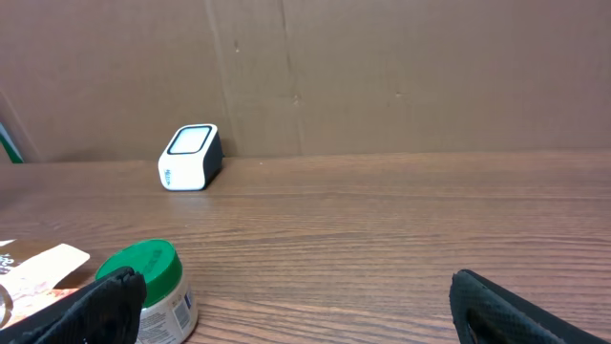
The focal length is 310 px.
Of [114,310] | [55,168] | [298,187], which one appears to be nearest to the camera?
[114,310]

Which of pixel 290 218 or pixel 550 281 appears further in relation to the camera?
pixel 290 218

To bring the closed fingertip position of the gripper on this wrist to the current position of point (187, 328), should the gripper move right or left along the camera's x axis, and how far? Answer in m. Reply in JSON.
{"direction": "left", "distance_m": 0.106}

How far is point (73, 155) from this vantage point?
82.1 cm

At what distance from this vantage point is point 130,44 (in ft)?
2.080

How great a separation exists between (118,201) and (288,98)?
1.213 ft

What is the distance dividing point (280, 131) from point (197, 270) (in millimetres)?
348

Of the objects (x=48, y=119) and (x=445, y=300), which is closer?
(x=445, y=300)

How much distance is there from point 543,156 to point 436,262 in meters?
0.341

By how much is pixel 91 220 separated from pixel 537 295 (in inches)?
24.19

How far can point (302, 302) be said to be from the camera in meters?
0.310

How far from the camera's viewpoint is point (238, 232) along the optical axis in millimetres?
430

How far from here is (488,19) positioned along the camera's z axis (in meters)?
0.478

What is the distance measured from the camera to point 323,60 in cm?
56.0

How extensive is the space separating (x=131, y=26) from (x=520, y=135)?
76.6cm

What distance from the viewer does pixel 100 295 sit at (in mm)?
76

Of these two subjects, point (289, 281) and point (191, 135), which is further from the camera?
point (191, 135)

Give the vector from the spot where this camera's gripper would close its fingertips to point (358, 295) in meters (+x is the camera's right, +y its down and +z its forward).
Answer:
(0.056, 0.090, 0.214)

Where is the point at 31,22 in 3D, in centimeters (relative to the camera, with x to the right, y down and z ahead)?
(-58.6, -32.0, 66.5)

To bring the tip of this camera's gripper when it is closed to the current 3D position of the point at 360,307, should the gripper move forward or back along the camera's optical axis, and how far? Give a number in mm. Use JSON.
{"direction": "forward", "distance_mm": 202}

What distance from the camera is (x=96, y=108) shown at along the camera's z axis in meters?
0.731

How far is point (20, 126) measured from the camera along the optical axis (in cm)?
81.8

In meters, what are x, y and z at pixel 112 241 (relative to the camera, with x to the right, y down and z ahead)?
(-0.278, 0.103, 0.449)

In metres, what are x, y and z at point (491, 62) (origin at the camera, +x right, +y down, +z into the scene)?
(0.308, -0.177, 0.503)

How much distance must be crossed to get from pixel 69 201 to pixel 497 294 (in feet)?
2.358

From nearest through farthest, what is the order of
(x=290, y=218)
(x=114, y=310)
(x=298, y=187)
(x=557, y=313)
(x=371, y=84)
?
(x=114, y=310) < (x=557, y=313) < (x=290, y=218) < (x=298, y=187) < (x=371, y=84)

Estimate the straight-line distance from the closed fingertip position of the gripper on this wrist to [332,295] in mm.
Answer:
239
